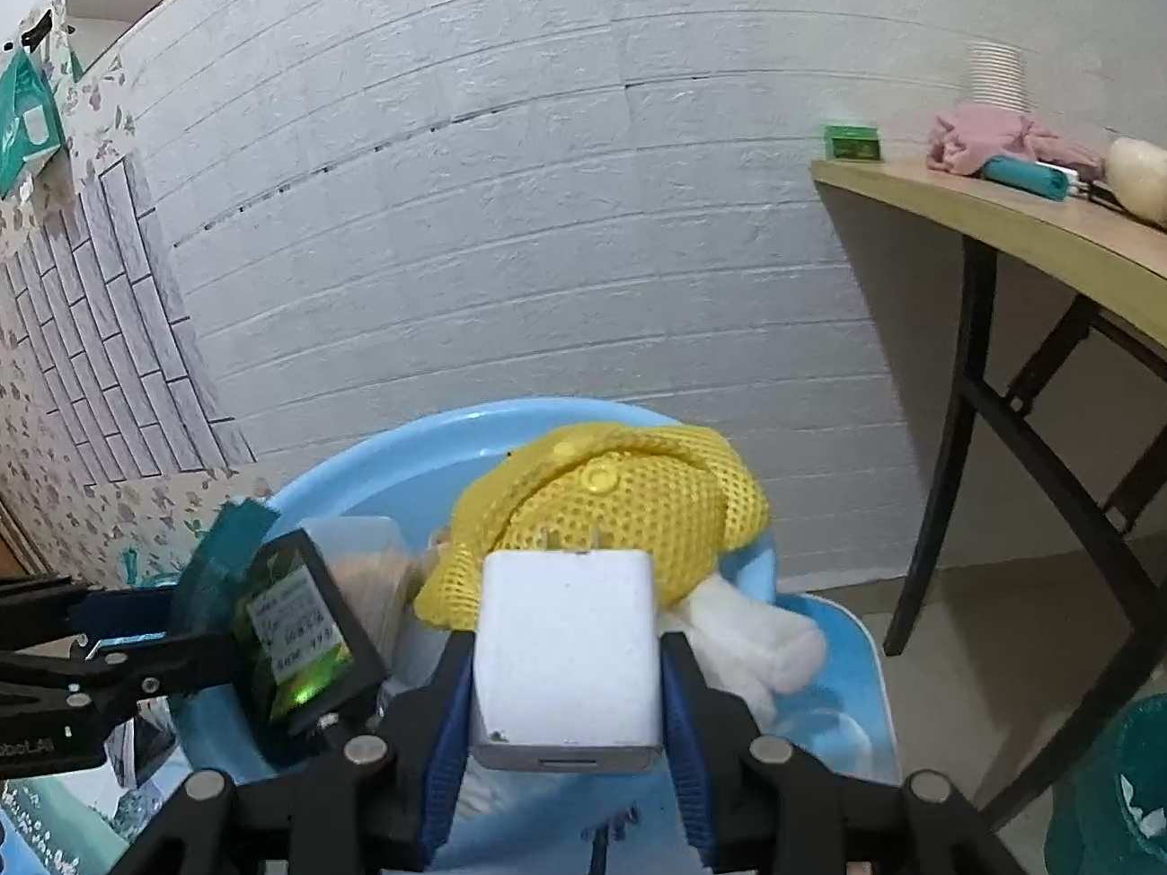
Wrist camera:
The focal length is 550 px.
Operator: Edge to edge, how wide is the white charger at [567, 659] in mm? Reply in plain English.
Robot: Side to side, the width of the white charger at [567, 659] is about 38 millimetres.
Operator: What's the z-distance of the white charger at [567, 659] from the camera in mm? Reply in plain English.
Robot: Measured from the camera, the white charger at [567, 659] is 107 millimetres away.
